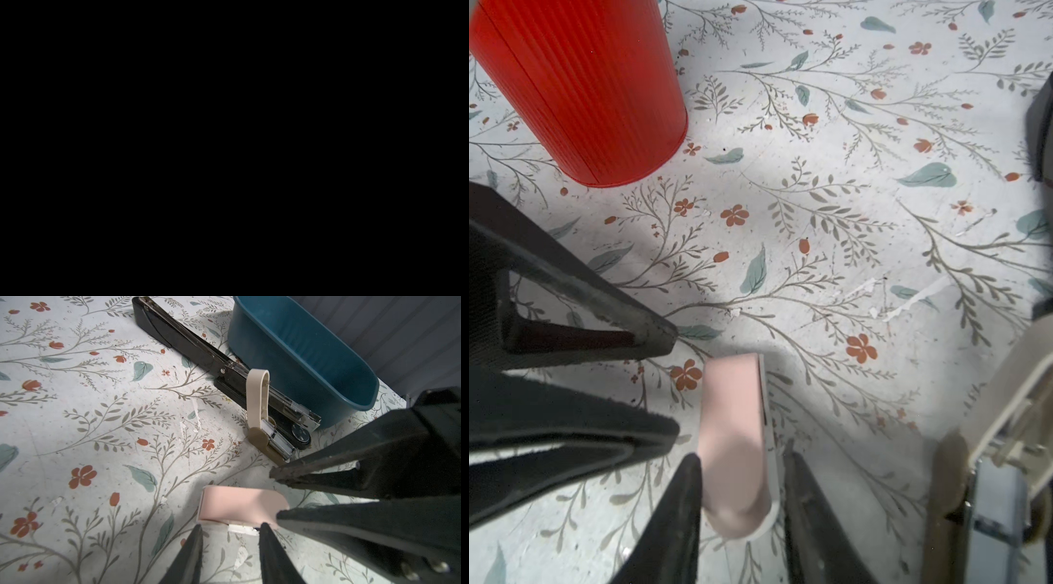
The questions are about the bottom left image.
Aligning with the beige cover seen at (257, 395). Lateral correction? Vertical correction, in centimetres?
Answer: right 2.7 and up 5.4
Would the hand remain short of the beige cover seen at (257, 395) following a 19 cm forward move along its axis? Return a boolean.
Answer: false
